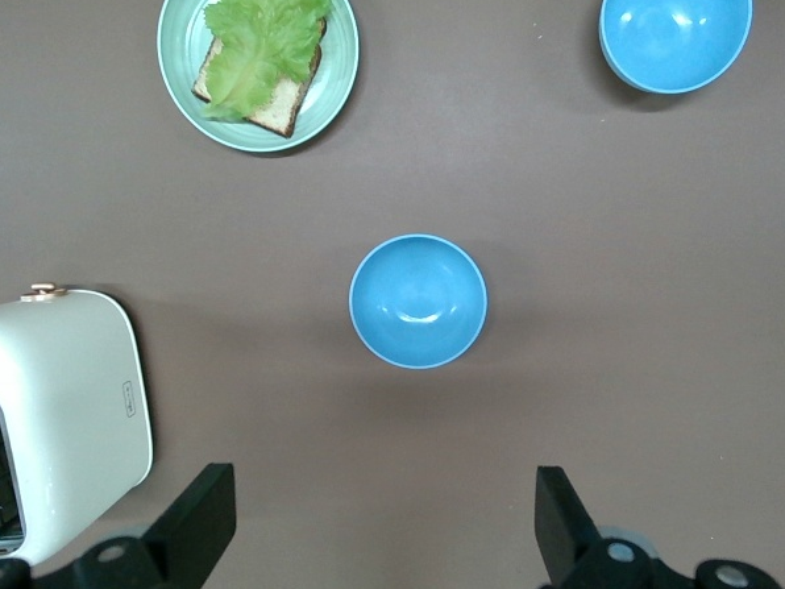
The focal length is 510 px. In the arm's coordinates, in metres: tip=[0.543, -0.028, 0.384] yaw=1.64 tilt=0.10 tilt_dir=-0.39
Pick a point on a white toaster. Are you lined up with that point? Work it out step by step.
White toaster: at (71, 430)
Spot straight below the gripper: (425, 280)
Offset right in the picture: about -0.317 m
Offset up in the picture: about -0.112 m
Picture right, in the arm's axes = (cos(yaw), sin(yaw)) = (cos(1.64), sin(1.64)) = (-0.069, 0.998)
Picture up, in the arm's axes = (-sin(yaw), cos(yaw)) = (-0.998, -0.069)
Move = offset right * picture right + offset up * picture up = -0.317 * (-0.069, 0.998) + (-0.112) * (-0.998, -0.069) = (0.134, -0.309) m
Target = tip + move = (0.543, -0.028) + (0.134, -0.309) = (0.677, -0.337) m
Length of the move = sqrt(0.134^2 + (-0.309)^2) = 0.337 m
Lined up (within 0.02 m)? 0.337 >= 0.02, so no
